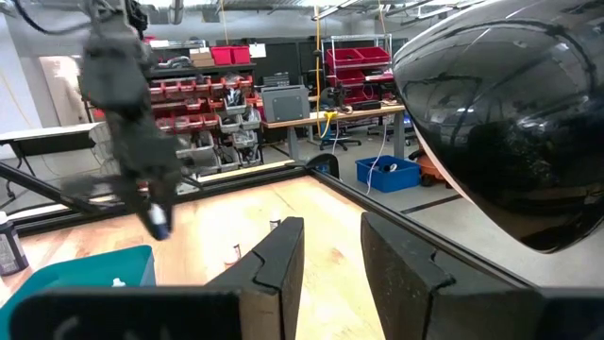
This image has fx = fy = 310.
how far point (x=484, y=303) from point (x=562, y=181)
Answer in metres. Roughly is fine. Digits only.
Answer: 0.1
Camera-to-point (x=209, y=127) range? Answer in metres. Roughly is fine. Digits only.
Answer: 2.2
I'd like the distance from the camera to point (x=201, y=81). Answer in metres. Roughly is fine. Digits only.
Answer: 2.1
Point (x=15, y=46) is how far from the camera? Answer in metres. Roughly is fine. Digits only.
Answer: 3.8
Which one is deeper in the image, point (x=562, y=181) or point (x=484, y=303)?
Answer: point (x=562, y=181)
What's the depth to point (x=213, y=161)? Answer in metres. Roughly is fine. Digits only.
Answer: 0.4
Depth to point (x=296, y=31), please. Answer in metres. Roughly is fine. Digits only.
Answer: 4.4
